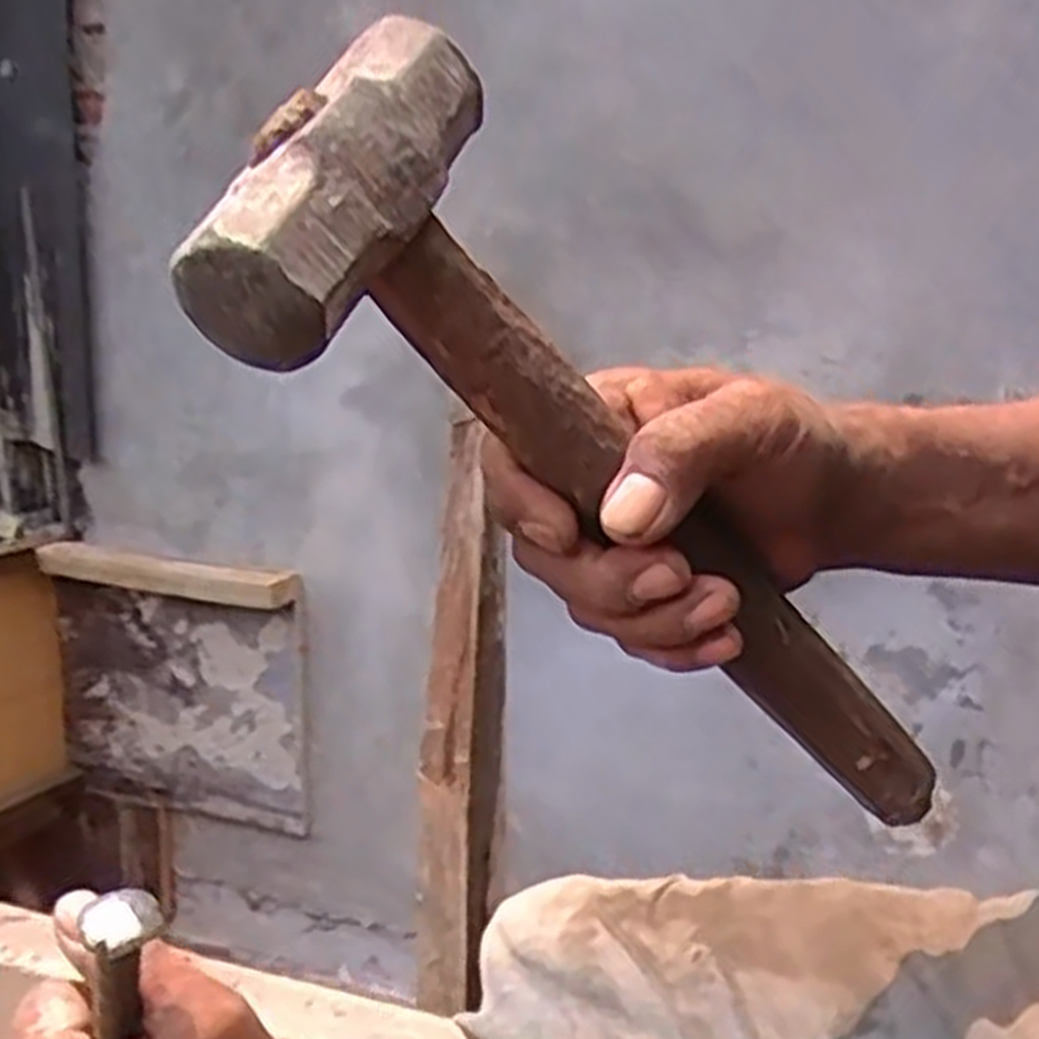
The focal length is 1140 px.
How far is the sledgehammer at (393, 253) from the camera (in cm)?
34.4
